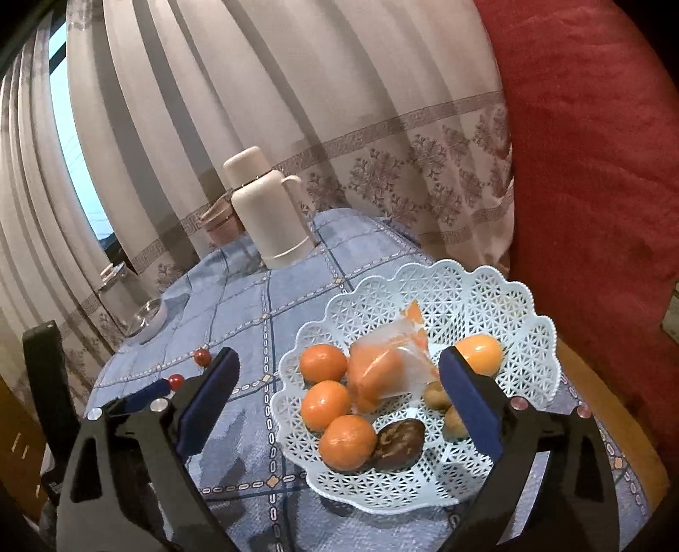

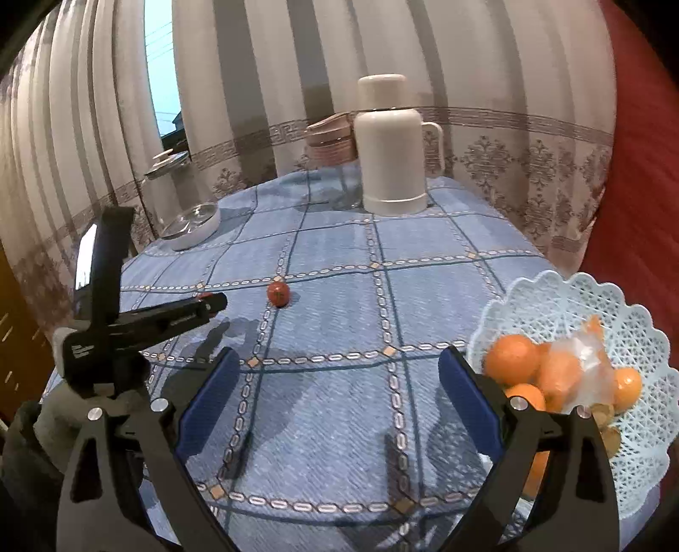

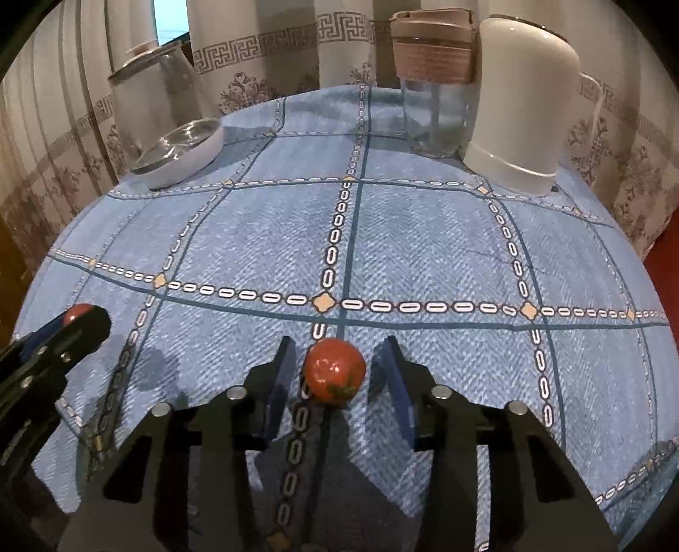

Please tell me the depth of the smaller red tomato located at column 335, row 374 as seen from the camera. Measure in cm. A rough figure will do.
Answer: Roughly 10 cm
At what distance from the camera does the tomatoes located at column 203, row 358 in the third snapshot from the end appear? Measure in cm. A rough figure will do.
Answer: Roughly 34 cm
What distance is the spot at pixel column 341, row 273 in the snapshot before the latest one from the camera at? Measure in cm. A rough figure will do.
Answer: Roughly 32 cm
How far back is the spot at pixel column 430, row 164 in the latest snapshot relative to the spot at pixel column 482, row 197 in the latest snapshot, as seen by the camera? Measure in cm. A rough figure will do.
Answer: Roughly 5 cm
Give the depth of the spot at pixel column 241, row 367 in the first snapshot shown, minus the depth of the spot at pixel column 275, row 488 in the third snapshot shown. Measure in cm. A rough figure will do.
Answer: 23 cm
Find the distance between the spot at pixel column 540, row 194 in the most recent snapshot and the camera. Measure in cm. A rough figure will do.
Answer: Roughly 20 cm
